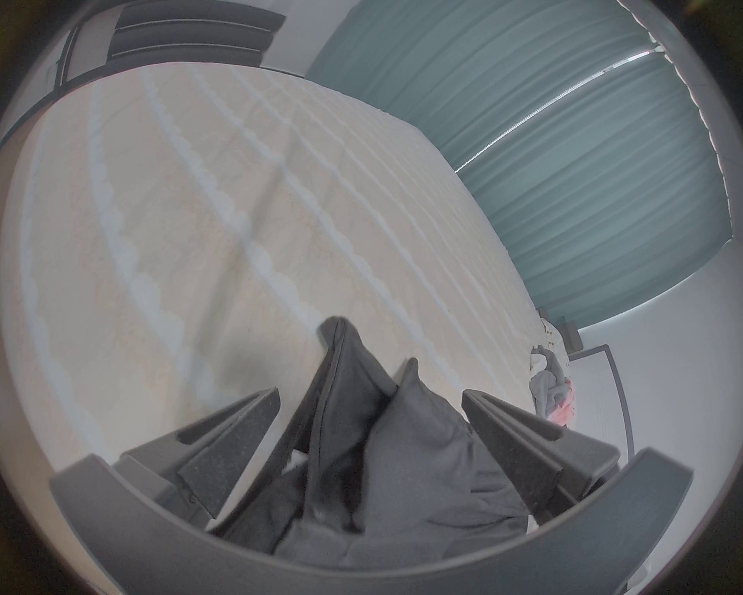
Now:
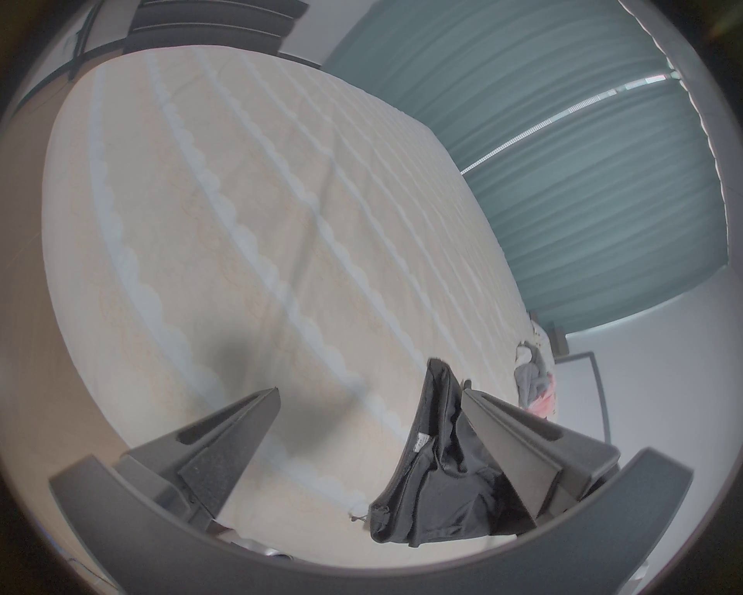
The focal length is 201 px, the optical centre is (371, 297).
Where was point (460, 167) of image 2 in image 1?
[454, 166]
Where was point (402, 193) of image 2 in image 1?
[381, 196]
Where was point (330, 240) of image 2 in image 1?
[266, 273]
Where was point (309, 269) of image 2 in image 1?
[231, 321]
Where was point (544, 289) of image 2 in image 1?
[553, 284]
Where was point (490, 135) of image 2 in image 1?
[482, 129]
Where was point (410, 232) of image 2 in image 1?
[391, 244]
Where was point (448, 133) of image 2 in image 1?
[438, 131]
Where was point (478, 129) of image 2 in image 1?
[469, 124]
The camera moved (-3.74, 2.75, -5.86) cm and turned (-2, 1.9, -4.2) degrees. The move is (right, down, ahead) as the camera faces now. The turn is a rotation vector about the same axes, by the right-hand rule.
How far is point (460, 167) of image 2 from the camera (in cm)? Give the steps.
Same point in image 1: (454, 166)
Lens distortion: too large to triangulate
Estimated depth ~ 126.5 cm
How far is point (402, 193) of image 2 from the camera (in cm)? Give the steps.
Same point in image 1: (381, 196)
Lens distortion: too large to triangulate
Estimated depth ~ 33.0 cm
